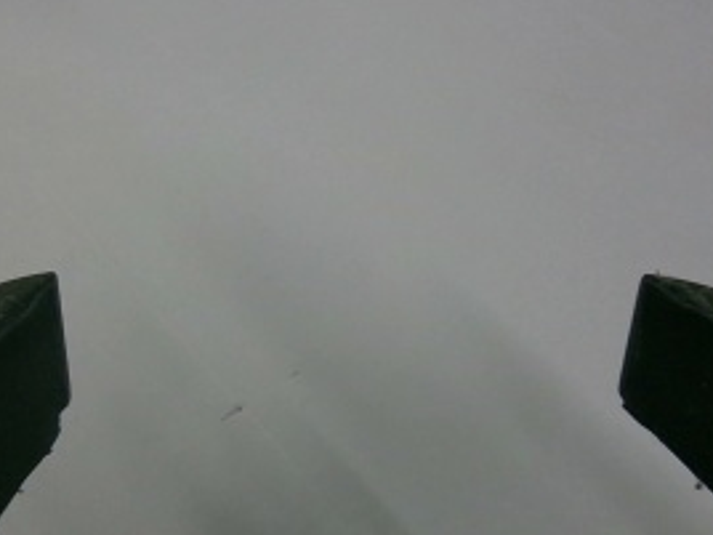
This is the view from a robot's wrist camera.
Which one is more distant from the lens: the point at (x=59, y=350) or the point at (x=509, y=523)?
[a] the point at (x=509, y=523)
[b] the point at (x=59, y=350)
a

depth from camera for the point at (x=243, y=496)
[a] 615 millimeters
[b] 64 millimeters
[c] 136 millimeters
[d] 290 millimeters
c

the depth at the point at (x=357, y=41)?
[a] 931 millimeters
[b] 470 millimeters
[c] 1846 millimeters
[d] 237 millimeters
d

